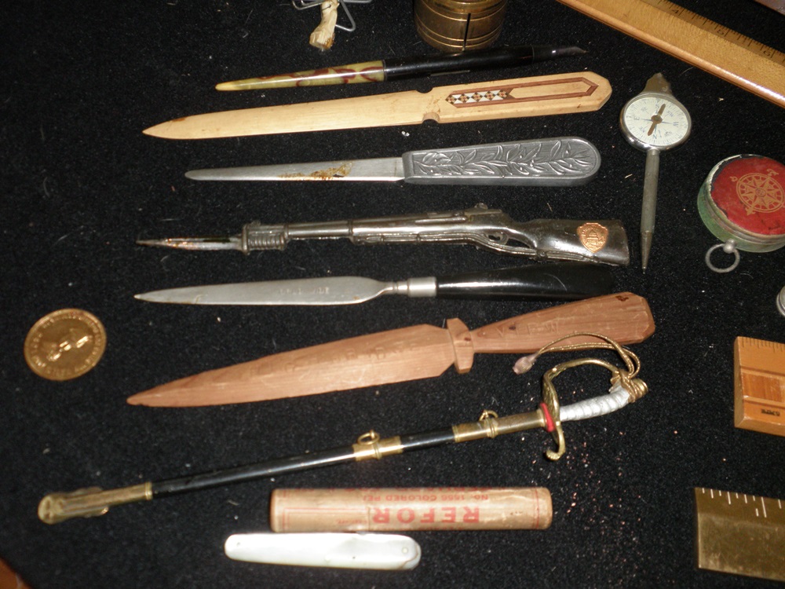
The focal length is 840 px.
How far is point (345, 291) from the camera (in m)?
0.348
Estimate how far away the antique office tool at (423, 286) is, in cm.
35.3
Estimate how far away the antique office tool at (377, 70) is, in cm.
41.4
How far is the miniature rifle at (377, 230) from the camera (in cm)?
36.7
